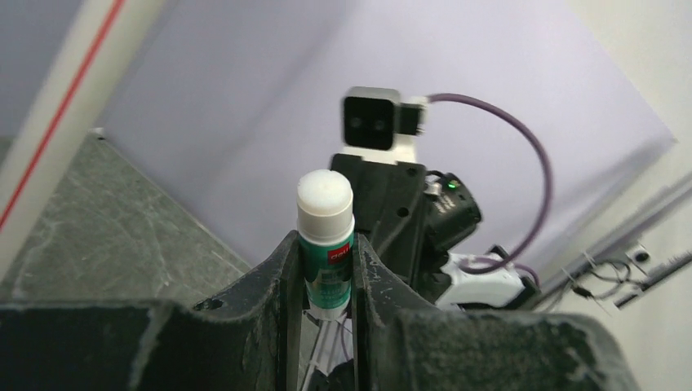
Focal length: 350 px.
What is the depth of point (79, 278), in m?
0.53
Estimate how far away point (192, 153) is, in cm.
83.4
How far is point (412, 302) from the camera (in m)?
0.08
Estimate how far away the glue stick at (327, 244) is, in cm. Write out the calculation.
Physical span ≈ 1.7 cm
Edge pixels: (300, 244), (352, 244)
Span in the image = 352 − 300 = 52 px
Depth = focal length × physical span / span in the image = 350 × 1.7 / 52 = 11.4 cm
